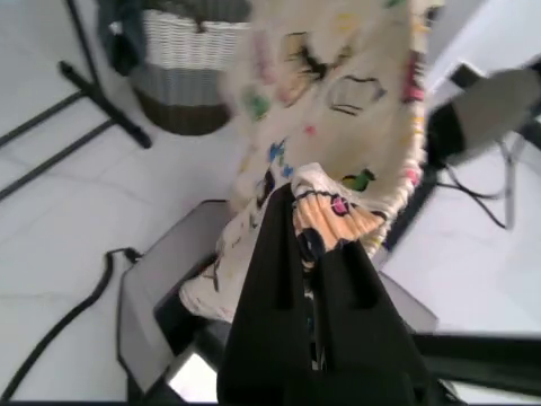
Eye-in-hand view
which is nearer, the point at (x=58, y=294) or the point at (x=144, y=161)
the point at (x=58, y=294)
Camera distance of the point at (x=459, y=76)?
about 1482 millimetres
Looking at this photo, what's the depth of the point at (x=484, y=279)?
about 1156 millimetres
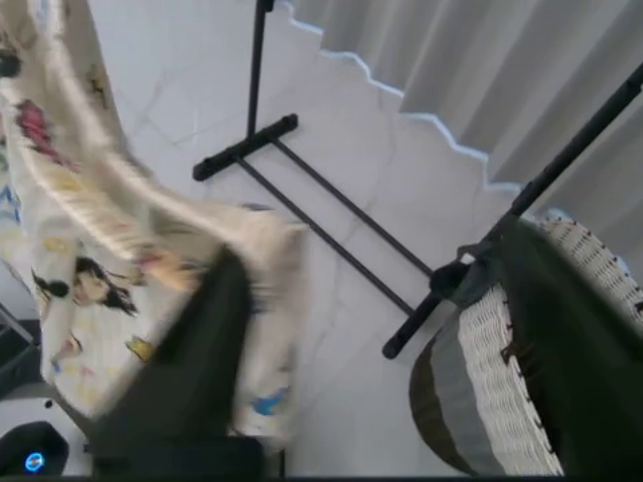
which is nearer, the point at (x=348, y=139) or the point at (x=553, y=125)
the point at (x=553, y=125)
Camera distance of the point at (x=547, y=457)?
about 574 millimetres
Looking at this photo, what's the depth of the point at (x=351, y=208)?
about 1289 millimetres
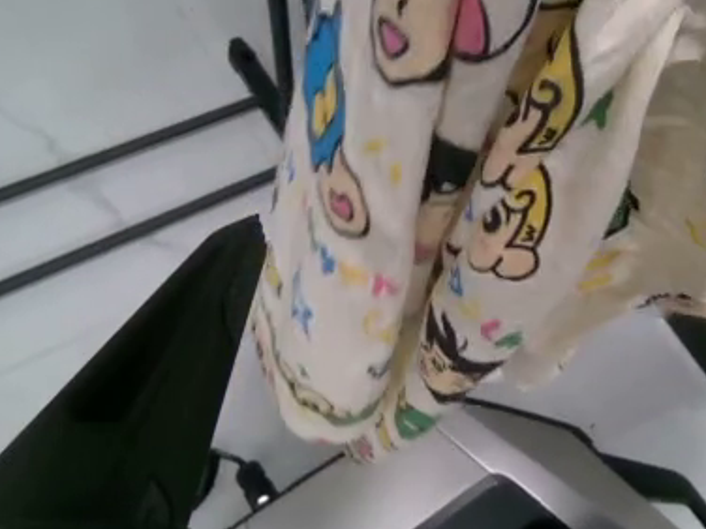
which is nearer, the point at (x=310, y=484) or the point at (x=132, y=105)
the point at (x=310, y=484)
Camera distance of the point at (x=530, y=445)?
about 578 millimetres
Looking at this photo, what's the depth of the point at (x=59, y=30)?
about 1095 millimetres
